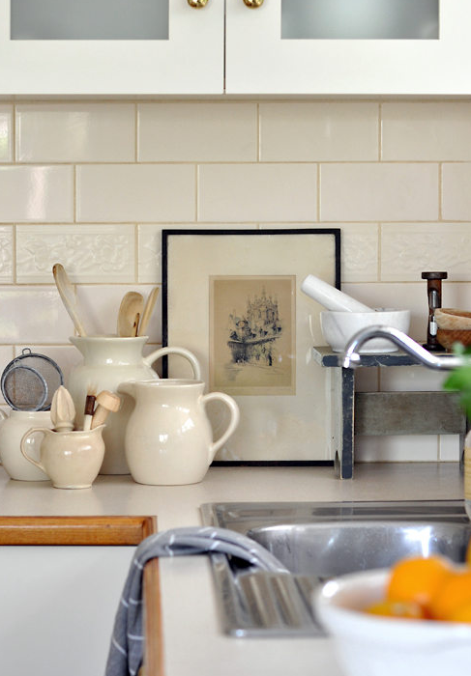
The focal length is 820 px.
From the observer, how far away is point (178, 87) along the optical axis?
4.47ft

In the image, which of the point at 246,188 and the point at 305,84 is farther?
the point at 246,188

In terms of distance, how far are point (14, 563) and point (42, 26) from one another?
0.86 meters

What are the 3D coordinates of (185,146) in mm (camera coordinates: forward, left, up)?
(1637, 100, 381)

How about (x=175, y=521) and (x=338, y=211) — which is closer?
(x=175, y=521)

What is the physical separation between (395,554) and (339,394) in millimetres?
390

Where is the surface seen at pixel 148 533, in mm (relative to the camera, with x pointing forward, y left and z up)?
(1180, 126, -283)

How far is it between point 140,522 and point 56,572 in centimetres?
15

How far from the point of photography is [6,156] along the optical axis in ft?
5.39

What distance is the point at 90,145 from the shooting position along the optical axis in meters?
1.64

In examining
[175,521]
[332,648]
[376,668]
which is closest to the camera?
[376,668]

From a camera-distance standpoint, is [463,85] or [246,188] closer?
[463,85]

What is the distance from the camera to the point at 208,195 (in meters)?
1.64

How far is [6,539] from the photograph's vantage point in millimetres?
1199

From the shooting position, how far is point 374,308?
1655 mm

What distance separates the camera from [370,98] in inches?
63.3

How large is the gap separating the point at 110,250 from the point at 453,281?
0.70 meters

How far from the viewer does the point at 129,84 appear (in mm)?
1367

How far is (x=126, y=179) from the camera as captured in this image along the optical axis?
1.64 meters

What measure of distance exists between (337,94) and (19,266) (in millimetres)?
714

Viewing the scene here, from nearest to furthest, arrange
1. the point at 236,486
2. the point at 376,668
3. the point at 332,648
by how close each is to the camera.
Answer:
the point at 376,668, the point at 332,648, the point at 236,486

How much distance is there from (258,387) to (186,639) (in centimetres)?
92

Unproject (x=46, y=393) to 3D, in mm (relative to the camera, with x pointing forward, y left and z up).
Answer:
(1535, 353, -104)
